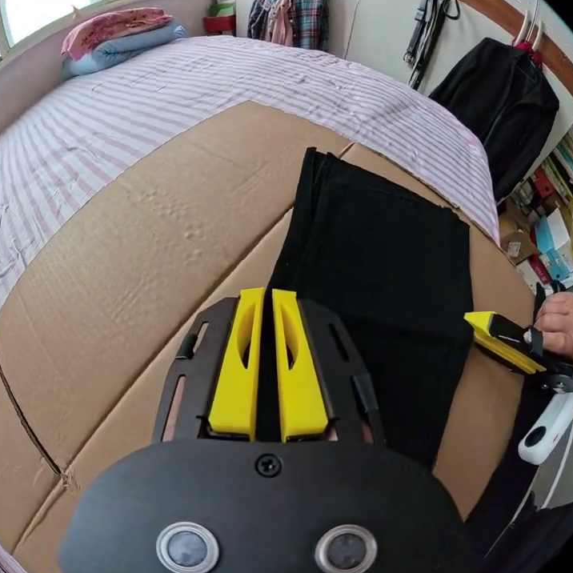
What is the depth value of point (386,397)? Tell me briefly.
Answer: The range from the camera to point (386,397) is 22 centimetres.
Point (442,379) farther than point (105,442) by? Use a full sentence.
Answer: The camera's distance to point (442,379) is greater than its distance to point (105,442) by 7 centimetres.
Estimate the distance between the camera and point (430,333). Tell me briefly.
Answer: The photo places point (430,333) at a depth of 26 centimetres.
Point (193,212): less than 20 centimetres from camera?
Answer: No
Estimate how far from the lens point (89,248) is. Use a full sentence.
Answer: From the viewpoint of this photo, point (89,248) is 25 centimetres away.
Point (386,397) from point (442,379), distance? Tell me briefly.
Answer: The distance separating point (386,397) and point (442,379) is roughly 9 centimetres.
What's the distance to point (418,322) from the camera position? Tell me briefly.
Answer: The camera's distance to point (418,322) comes out to 26 centimetres.
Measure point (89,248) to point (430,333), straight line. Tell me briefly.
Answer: The distance separating point (89,248) and point (430,333) is roughly 49 centimetres.
